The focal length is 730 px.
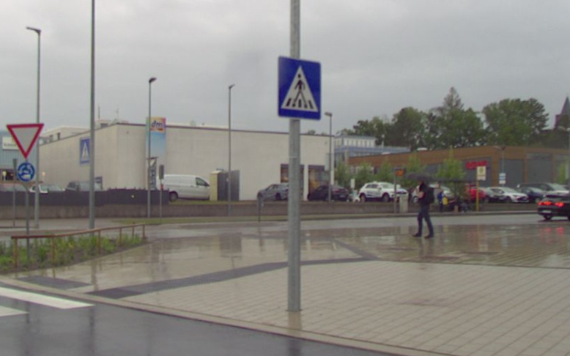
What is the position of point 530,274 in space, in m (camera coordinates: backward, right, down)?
(-11.58, 3.65, 1.41)

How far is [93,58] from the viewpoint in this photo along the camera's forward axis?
20.5m

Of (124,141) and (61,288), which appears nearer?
(61,288)

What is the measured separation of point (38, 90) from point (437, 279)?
890 inches

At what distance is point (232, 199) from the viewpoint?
5011 centimetres

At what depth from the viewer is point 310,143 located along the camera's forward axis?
71252mm

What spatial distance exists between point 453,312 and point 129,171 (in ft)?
178

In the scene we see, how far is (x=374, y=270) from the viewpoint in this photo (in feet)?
40.1

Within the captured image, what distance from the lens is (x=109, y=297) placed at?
10.4m

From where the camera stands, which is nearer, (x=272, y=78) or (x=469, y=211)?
(x=272, y=78)

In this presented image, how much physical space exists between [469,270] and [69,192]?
33.7 meters

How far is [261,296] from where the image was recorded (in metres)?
10.0

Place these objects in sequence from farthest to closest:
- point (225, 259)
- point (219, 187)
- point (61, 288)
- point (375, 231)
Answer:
1. point (375, 231)
2. point (219, 187)
3. point (225, 259)
4. point (61, 288)

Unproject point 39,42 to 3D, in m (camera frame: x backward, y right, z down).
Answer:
(-29.56, -10.26, -5.49)

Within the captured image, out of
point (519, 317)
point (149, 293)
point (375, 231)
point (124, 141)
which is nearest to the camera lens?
point (519, 317)

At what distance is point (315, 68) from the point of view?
938cm

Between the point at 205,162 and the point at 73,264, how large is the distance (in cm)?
5049

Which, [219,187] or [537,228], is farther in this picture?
[219,187]

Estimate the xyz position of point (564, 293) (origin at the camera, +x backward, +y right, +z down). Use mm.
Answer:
(-9849, 3521, 1438)

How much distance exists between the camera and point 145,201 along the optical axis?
4439cm

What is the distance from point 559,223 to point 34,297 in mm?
35504

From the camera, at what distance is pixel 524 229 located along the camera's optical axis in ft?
204

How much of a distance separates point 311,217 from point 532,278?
33269mm
